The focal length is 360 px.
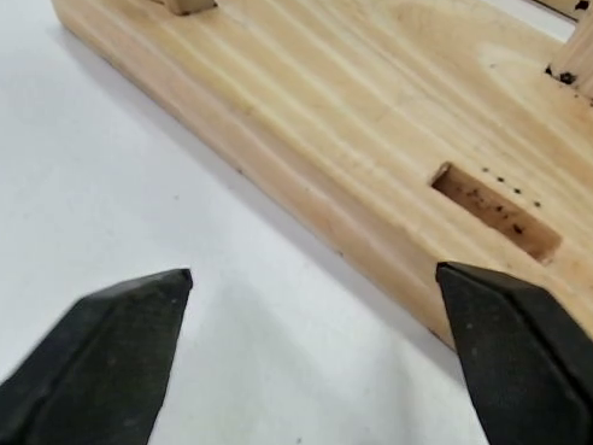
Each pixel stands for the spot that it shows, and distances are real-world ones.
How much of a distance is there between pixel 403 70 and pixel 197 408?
0.138m

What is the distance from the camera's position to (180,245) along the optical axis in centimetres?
11.9

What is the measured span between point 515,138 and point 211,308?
0.121 m

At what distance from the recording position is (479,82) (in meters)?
0.151

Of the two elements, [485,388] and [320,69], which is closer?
[485,388]

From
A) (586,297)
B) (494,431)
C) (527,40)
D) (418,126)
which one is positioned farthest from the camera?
(527,40)

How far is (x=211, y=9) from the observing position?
15.4 centimetres

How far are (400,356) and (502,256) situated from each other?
1.64 inches

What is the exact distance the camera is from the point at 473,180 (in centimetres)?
12.1

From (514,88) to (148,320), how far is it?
157mm

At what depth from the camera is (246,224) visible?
12.9 centimetres

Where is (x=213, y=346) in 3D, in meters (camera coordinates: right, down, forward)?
(-0.024, 0.036, 0.101)

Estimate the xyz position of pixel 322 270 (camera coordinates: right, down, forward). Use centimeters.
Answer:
(0.9, 1.7, 12.4)

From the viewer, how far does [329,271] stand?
0.124 m

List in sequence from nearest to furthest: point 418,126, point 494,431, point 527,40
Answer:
point 494,431 < point 418,126 < point 527,40

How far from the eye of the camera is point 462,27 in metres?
0.178

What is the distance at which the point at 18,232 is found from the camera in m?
0.111

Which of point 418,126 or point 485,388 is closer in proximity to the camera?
point 485,388

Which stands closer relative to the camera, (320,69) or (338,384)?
(338,384)

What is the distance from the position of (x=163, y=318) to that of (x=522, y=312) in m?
0.071

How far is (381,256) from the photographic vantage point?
11.4 centimetres

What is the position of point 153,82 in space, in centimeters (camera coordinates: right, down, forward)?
(-5.6, -5.4, 14.9)
